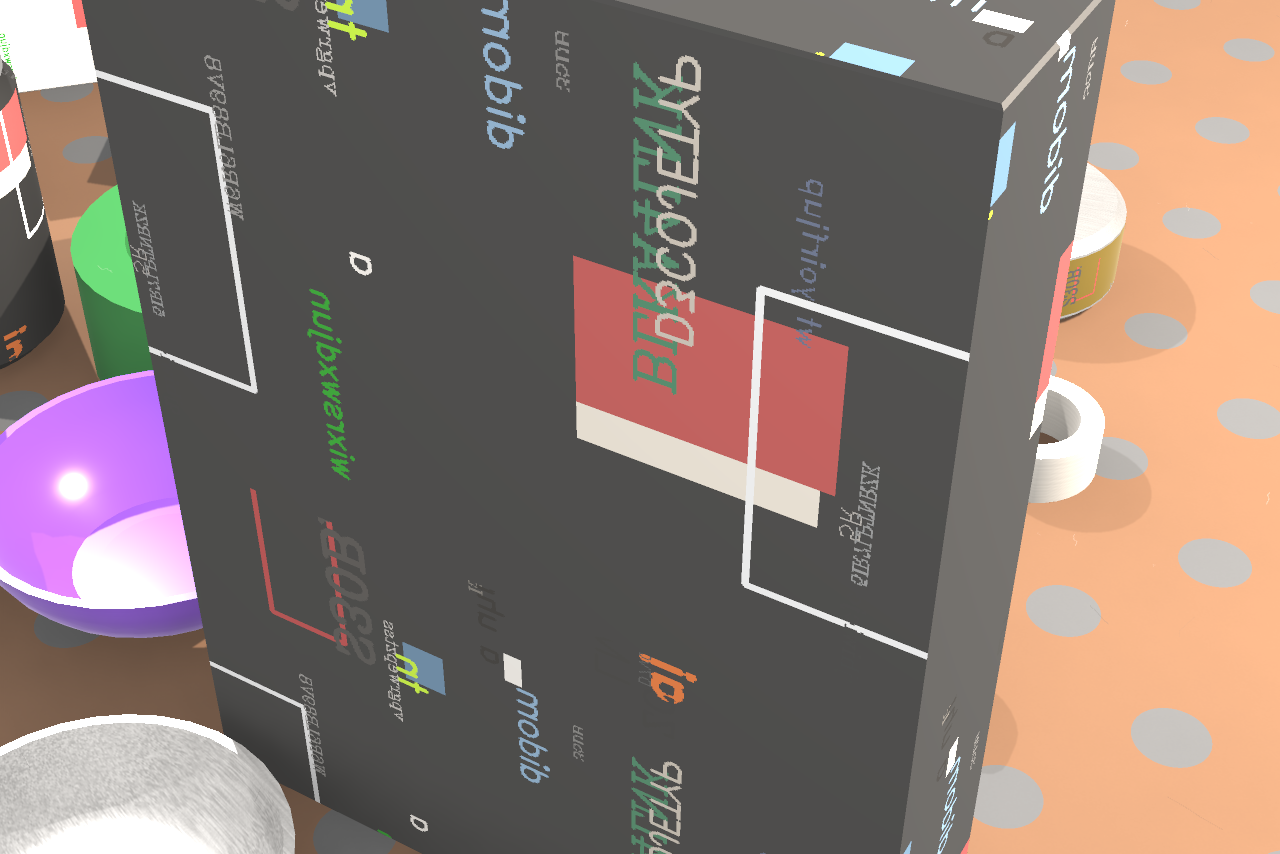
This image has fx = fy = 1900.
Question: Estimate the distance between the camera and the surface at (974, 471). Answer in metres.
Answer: 0.362 m.

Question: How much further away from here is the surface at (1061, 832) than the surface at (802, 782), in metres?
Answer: 0.110 m.

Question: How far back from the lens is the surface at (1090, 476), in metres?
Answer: 0.644 m.

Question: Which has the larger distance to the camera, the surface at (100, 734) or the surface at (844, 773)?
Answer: The surface at (100, 734).

